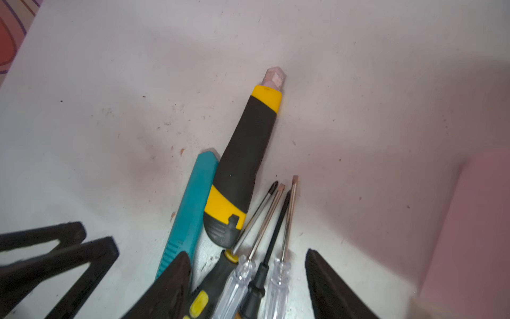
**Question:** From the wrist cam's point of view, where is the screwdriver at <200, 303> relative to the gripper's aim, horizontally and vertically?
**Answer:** 4 cm to the left; 8 cm down

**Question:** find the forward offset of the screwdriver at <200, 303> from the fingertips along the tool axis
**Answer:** 2 cm

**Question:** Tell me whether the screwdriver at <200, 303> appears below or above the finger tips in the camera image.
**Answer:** below

